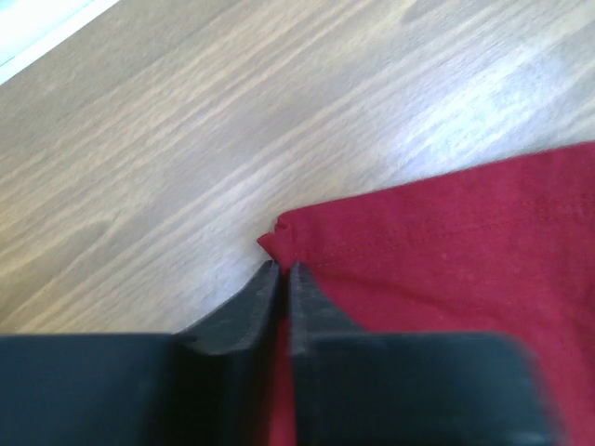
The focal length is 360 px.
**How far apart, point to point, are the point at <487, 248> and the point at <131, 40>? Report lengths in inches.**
6.5 inches.

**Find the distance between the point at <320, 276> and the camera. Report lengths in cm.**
14.3 centimeters.

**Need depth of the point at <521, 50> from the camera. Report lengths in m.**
0.142 meters.

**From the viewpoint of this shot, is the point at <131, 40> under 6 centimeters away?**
No.

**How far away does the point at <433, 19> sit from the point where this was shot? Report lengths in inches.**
5.6 inches.

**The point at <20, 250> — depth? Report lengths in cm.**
14.9 centimeters.

